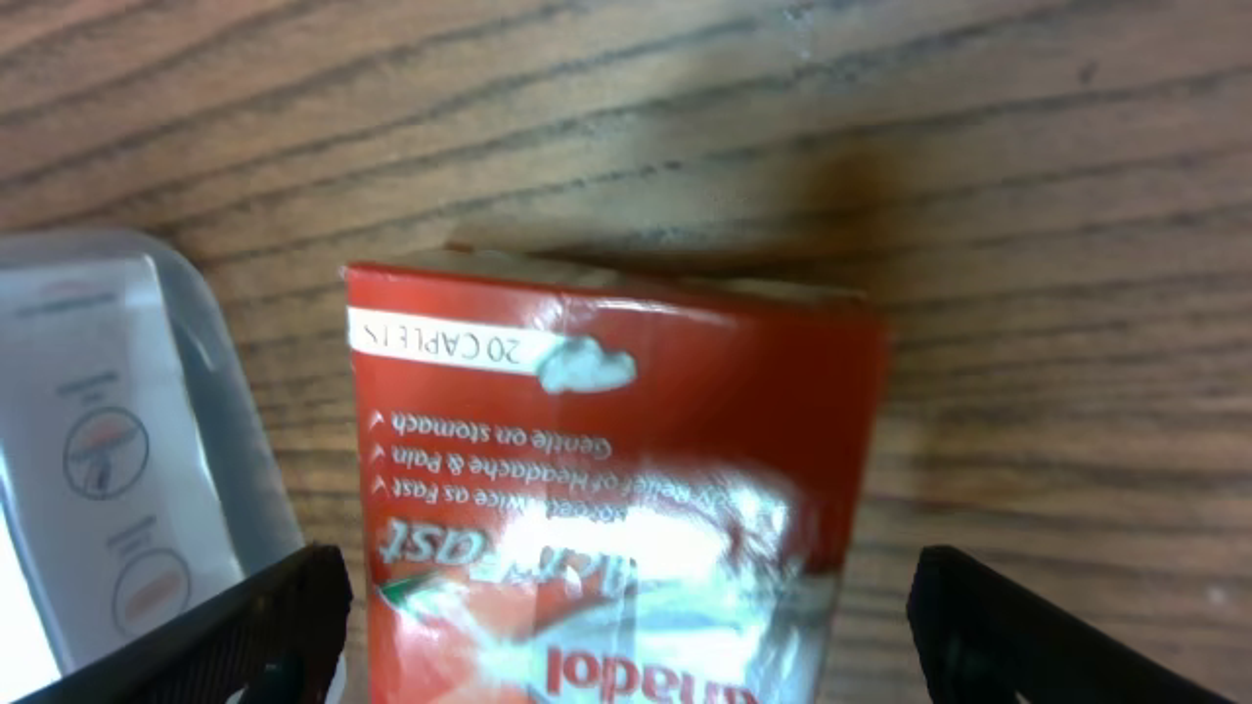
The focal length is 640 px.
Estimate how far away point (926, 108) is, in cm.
9.1
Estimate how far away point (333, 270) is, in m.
0.116
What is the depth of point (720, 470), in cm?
8.0
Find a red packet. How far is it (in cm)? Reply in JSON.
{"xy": [615, 419], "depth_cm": 8.1}
